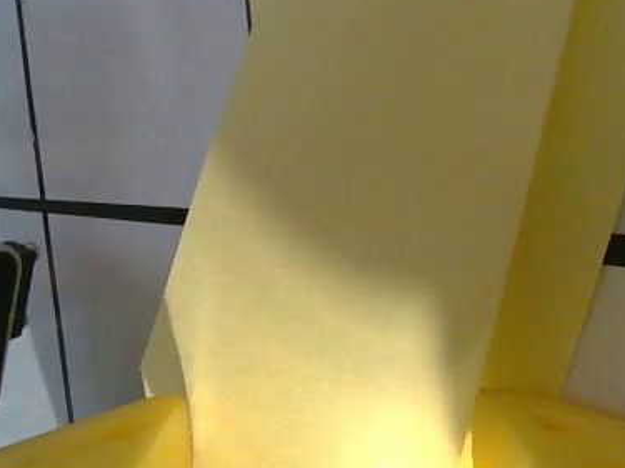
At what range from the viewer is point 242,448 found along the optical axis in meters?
0.12

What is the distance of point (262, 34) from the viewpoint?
10.8 cm

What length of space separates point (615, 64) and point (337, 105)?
0.04 meters

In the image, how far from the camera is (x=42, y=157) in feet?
0.61

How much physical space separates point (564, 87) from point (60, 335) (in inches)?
6.56

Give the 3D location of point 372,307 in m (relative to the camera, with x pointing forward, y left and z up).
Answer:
(0.100, -0.009, -0.011)

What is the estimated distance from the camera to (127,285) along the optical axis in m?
0.17

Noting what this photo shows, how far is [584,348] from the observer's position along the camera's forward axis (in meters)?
0.09

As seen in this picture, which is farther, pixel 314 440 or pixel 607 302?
pixel 314 440

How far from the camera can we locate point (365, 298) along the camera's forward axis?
0.331ft

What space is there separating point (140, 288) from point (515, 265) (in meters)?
0.10

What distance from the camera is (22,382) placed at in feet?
0.75

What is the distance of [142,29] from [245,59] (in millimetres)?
42

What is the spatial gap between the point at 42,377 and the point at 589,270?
184 mm

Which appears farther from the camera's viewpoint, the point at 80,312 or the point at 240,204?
the point at 80,312

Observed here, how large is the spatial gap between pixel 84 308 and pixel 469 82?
0.446ft

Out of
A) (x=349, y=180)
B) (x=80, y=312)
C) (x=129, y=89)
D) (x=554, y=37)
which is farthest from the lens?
(x=80, y=312)

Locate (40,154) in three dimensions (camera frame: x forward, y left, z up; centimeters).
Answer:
(18.7, 7.8, 2.3)

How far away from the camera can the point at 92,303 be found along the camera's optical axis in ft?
0.59

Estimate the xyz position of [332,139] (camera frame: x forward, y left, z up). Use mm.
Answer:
(101, -3, 15)

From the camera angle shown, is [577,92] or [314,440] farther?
[314,440]

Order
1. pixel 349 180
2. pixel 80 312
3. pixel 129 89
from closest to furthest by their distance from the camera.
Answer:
pixel 349 180 < pixel 129 89 < pixel 80 312

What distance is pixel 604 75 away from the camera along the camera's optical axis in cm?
7.6
